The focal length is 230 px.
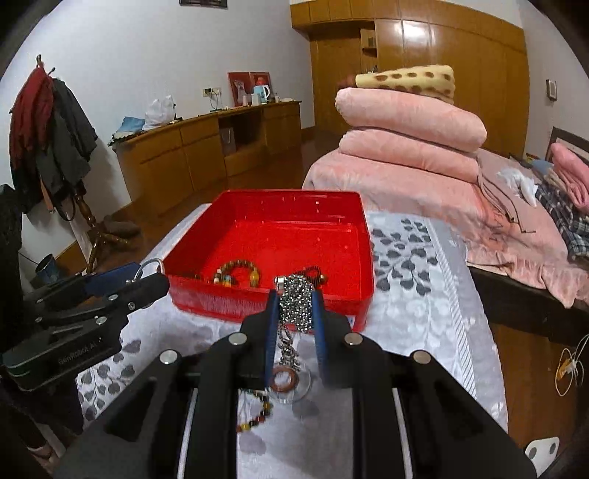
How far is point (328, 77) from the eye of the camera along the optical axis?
309.5 cm

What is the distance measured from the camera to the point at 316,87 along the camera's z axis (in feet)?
10.878

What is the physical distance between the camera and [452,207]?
23.88 inches

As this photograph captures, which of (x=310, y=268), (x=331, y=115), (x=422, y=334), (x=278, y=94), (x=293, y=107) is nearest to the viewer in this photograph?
(x=422, y=334)

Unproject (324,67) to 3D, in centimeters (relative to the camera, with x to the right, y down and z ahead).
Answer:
(49.5, -299.4, 301.4)

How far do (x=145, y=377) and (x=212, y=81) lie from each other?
8.586 feet

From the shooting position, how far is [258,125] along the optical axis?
2112 mm

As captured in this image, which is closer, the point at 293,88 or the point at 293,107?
the point at 293,107

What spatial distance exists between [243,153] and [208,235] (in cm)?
182.1

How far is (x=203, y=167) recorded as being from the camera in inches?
65.29

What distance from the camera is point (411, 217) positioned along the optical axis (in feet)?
1.371

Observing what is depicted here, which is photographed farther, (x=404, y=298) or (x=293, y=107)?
(x=293, y=107)

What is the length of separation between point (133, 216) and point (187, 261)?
1.823 m

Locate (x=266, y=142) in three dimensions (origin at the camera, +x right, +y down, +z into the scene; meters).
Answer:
(-0.301, -1.056, 2.222)

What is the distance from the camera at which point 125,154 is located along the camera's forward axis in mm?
1214

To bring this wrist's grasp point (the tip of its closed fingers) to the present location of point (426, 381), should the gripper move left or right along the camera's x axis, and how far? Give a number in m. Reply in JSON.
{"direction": "right", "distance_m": 0.039}

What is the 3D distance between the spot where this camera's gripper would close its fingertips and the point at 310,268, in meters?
0.193

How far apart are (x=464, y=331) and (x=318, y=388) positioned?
191 millimetres

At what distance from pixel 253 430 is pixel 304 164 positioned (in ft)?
7.414

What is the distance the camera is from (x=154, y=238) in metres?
1.347

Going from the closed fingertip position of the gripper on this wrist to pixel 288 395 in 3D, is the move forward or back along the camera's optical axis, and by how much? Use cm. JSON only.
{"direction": "forward", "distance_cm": 5.2}

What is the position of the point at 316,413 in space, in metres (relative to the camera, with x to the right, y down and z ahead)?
(0.020, 0.158, 0.165)

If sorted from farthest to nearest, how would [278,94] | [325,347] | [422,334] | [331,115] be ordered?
[331,115], [278,94], [422,334], [325,347]

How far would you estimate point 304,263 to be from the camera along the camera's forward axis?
33.8 cm

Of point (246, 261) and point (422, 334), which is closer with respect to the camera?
point (422, 334)

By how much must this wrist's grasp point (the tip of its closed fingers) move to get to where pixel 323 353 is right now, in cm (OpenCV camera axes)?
(0.9, 0.3, -5.6)

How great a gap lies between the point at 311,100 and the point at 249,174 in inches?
97.24
